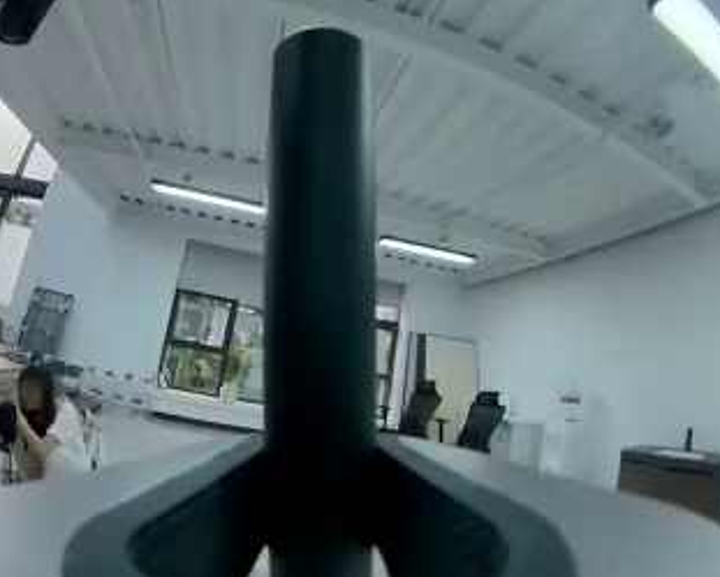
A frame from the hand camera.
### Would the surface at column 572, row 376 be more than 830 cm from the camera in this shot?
no

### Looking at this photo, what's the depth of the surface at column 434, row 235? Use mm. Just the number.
4381

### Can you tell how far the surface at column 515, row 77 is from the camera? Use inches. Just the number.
64.6

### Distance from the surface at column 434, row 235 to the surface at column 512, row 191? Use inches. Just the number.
54.3

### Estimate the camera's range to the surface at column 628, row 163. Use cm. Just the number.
236.1

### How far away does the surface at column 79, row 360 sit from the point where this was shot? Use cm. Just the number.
390.3

